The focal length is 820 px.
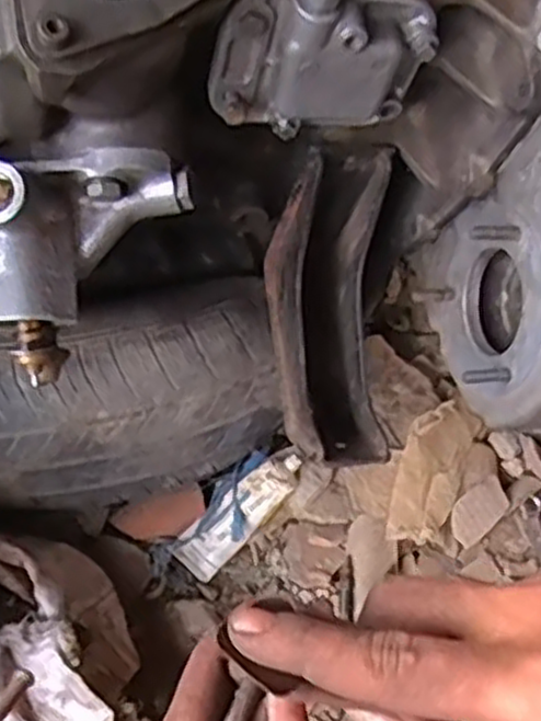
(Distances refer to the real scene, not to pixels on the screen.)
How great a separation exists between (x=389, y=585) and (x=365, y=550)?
44.8cm

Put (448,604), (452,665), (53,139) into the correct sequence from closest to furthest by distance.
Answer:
(452,665)
(448,604)
(53,139)

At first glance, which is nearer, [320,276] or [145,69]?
[145,69]

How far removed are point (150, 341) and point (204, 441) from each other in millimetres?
99

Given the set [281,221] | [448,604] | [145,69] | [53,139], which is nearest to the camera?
[448,604]

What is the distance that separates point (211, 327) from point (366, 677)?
41.5 cm

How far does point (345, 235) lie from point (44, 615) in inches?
13.86

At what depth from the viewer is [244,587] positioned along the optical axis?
2.213 ft

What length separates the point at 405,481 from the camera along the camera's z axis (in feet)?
2.309

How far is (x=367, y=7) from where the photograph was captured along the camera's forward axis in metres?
0.423

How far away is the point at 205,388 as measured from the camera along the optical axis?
0.611m

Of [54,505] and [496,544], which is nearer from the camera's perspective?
[54,505]

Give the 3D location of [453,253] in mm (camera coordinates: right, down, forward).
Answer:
(125, -73, 559)

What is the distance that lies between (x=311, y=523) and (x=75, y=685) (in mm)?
236

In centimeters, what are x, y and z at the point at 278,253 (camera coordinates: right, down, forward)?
(0.6, -7.9, 61.9)

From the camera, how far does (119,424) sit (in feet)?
1.934

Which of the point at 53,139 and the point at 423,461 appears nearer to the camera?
the point at 53,139

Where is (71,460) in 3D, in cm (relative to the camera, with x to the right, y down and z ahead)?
(-14.5, 7.3, 59.9)

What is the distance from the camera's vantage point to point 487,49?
18.48 inches

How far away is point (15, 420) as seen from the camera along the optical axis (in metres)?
0.569

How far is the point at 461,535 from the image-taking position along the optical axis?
0.697 m

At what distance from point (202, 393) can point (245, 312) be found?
0.069m

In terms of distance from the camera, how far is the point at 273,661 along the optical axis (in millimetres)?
223
